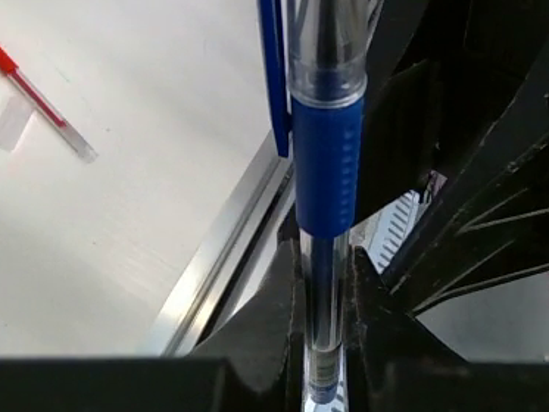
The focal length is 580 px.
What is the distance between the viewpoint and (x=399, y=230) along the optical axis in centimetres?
56.1

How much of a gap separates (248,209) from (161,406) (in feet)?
1.439

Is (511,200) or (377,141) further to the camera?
(377,141)

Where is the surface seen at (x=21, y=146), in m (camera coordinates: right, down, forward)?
(-0.167, -0.040, 0.400)

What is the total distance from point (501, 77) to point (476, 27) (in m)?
0.018

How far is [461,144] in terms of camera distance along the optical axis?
0.662 feet

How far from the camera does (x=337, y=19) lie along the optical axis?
72 mm

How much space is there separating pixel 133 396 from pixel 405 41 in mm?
156

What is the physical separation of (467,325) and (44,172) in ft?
1.299

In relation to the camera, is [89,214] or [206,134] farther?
[206,134]

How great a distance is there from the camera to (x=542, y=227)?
0.173 m

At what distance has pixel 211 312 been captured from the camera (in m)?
0.422

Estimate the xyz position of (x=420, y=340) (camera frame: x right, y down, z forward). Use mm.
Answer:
(22, 20, 85)

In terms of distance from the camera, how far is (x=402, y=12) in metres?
0.173

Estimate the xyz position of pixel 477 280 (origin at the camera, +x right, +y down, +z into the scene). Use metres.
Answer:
(0.062, 0.023, 0.170)

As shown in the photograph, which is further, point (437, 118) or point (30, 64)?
point (30, 64)

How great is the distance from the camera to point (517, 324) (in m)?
0.588

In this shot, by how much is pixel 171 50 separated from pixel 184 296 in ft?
0.730

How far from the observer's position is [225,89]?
0.525 m

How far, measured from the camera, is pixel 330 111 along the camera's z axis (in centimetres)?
8.2

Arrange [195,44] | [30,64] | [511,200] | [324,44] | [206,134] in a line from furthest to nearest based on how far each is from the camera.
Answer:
[195,44]
[206,134]
[30,64]
[511,200]
[324,44]

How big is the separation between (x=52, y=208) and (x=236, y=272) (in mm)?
138

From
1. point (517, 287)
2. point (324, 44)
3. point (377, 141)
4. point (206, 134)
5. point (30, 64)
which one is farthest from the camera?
point (517, 287)
